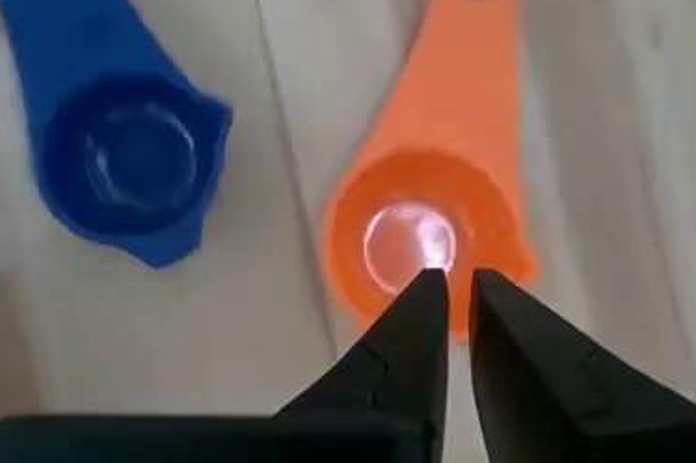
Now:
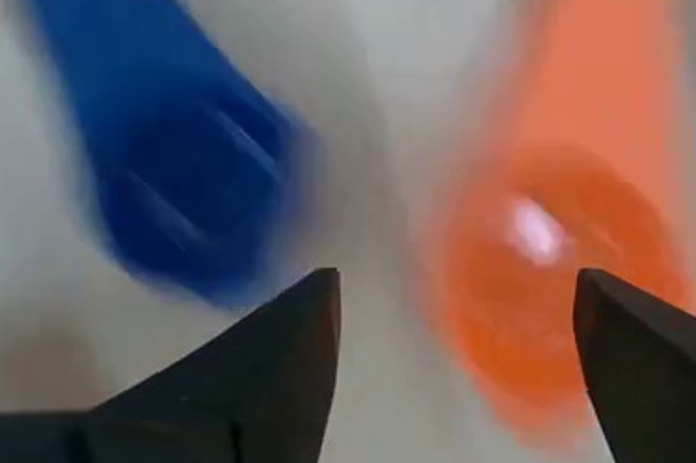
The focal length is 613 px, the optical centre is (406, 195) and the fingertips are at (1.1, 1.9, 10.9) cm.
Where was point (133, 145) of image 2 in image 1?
[79, 127]
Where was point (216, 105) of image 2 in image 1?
[156, 98]
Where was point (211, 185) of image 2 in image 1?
[144, 161]
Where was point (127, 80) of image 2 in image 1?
[81, 73]
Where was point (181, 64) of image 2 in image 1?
[129, 63]
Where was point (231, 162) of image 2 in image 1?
[163, 144]
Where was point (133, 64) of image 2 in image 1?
[87, 60]
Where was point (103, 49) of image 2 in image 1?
[63, 46]
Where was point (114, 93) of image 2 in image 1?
[67, 88]
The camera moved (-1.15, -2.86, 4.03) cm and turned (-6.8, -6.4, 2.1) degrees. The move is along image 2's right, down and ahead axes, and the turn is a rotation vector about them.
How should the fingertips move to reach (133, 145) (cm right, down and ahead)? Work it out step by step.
Same point in image 1: (79, 127)
Lens distortion: small
Corrected for the turn = (79, 127) rotated by (6.8, 6.4, -2.1) degrees = (154, 68)
Parallax in y = 68 - 145 = -77 px
Pixels from centre = 68 - 195 = -127 px
Depth = (focal length * move down - pixels from centre * move ahead) / parallax = (613 * (-2.86) - (-127) * 4.03) / (-77) = (-1753.18 - (-511.81)) / (-77) = -1241.37 / (-77) = 16.1 cm
Right of the camera = (x - centre x) * depth / focal length = (133 - 406) * 16.1 / 613 = -7.2 cm
Down from the camera = (y - centre y) * depth / focal length = (145 - 195) * 16.1 / 613 = -1.3 cm
From the fingertips = (right, down, depth) - fingertips = (-7.2, -1.3, 16.1) - (1.1, 1.9, 10.9) = (-8.3, -3.2, 5.2) cm
Between the fingers? no
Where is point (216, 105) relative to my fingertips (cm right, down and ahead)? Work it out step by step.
Same point in image 1: (156, 98)
Lens distortion: small
Corrected for the turn = (156, 98) rotated by (6.8, 6.4, -2.1) degrees = (223, 35)
Parallax in y = 35 - 105 = -70 px
Pixels from centre = 35 - 195 = -160 px
Depth = (focal length * move down - pixels from centre * move ahead) / parallax = (613 * (-2.86) - (-160) * 4.03) / (-70) = (-1753.18 - (-644.8)) / (-70) = -1108.38 / (-70) = 15.8 cm
Right of the camera = (x - centre x) * depth / focal length = (216 - 406) * 15.8 / 613 = -4.9 cm
Down from the camera = (y - centre y) * depth / focal length = (105 - 195) * 15.8 / 613 = -2.3 cm
From the fingertips = (right, down, depth) - fingertips = (-4.9, -2.3, 15.8) - (1.1, 1.9, 10.9) = (-6.0, -4.2, 4.9) cm
Between the fingers? no
